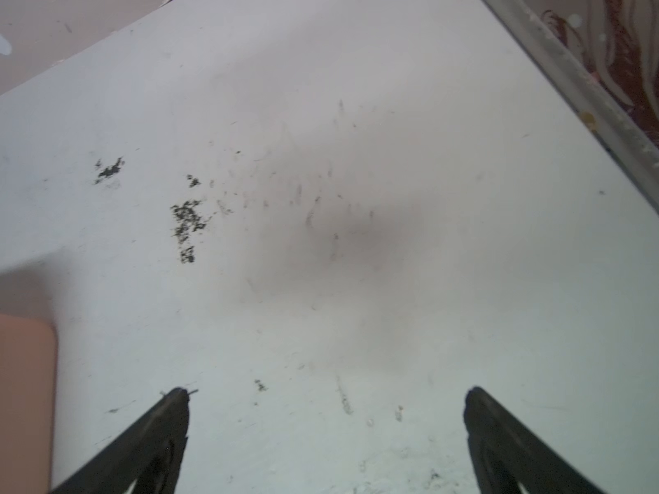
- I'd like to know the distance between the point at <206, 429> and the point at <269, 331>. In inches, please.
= 2.7
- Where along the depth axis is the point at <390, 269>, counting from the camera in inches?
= 7.3
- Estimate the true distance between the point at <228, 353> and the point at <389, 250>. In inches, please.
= 5.0
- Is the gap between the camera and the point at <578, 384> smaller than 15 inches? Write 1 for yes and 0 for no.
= 1
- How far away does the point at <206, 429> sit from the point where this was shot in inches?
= 7.0
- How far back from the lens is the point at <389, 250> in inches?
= 7.4
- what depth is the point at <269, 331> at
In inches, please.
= 7.3
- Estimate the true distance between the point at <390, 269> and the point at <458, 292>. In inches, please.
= 1.7
